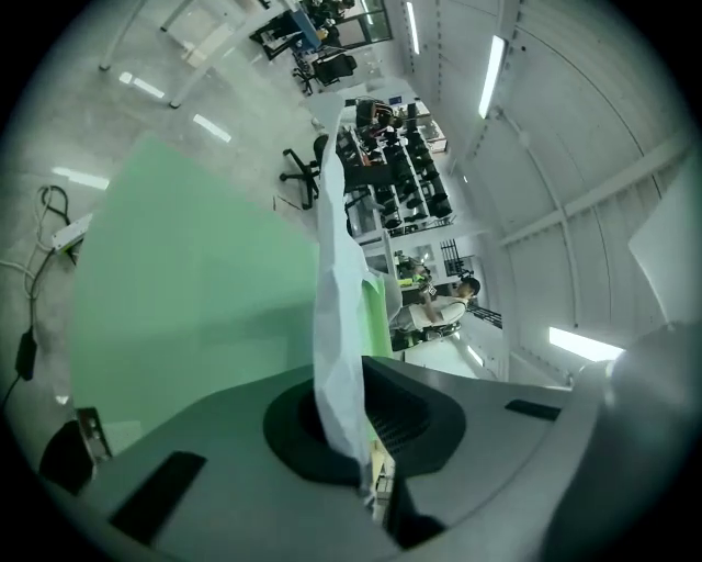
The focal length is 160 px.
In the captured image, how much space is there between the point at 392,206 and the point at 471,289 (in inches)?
67.83

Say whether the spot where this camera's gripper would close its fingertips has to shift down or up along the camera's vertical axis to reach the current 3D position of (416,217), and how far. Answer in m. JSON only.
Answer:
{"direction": "up", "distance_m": 1.003}

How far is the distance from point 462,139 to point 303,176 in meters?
3.450

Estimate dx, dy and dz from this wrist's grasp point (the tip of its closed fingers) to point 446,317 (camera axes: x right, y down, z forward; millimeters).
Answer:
(942, 344, 1406)

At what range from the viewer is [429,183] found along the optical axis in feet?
8.106

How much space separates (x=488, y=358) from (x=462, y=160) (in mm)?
4868

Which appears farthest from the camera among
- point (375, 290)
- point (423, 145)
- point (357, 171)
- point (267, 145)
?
point (423, 145)

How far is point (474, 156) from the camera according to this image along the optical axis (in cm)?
245.7

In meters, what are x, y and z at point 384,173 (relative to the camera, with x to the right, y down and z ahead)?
(0.314, -1.031, 1.465)

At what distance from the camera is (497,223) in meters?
2.431

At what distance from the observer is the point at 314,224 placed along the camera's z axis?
5.784 ft

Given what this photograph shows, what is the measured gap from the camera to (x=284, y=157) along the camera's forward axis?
1.390 m

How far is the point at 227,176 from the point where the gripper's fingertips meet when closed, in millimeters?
1235

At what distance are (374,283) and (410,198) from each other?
267.8 centimetres

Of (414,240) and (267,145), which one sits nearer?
(267,145)

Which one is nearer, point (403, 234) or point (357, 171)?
point (357, 171)

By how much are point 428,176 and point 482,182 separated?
4.449 feet

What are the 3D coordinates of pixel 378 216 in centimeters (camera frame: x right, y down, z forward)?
(44.2, -103.3, 266.4)

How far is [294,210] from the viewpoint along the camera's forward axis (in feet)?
4.698

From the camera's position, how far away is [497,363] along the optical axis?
3.014 m

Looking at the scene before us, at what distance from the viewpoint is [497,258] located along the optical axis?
8.021ft

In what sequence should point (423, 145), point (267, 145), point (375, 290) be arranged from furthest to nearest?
point (423, 145)
point (267, 145)
point (375, 290)

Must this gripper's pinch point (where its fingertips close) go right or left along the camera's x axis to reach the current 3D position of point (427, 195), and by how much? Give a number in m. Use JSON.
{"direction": "right", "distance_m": 1.247}

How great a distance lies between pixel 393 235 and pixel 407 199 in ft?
2.384

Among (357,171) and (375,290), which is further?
(357,171)

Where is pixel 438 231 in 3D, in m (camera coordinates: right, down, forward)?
(1.563, -0.864, 2.774)

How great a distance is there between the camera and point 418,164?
8.144 feet
